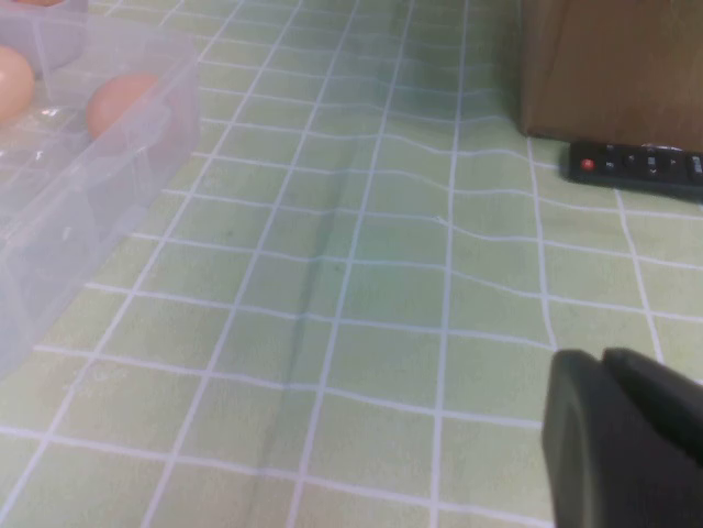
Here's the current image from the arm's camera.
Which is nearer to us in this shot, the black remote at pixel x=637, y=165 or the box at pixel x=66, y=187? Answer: The box
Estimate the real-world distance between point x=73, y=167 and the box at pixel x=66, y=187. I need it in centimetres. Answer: 0.9 centimetres
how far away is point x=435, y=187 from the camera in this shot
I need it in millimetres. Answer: 373 millimetres
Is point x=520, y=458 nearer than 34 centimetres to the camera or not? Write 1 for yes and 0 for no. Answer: 1
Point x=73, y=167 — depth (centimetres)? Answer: 26.5 centimetres
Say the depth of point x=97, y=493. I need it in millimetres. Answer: 231 millimetres
